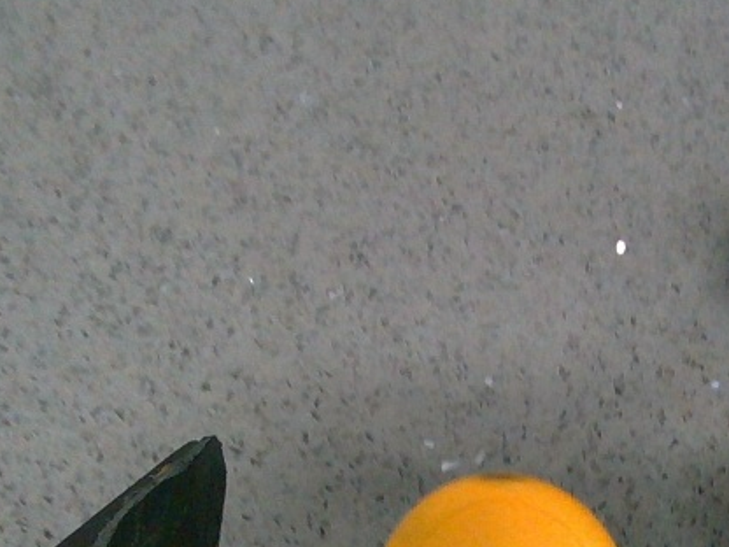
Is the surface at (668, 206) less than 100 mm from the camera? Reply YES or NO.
NO
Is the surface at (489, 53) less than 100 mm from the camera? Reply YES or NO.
NO
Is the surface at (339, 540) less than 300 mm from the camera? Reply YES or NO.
YES
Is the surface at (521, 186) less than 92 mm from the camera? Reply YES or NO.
NO
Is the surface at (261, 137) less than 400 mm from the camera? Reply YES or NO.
YES
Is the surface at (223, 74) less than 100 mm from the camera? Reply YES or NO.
NO
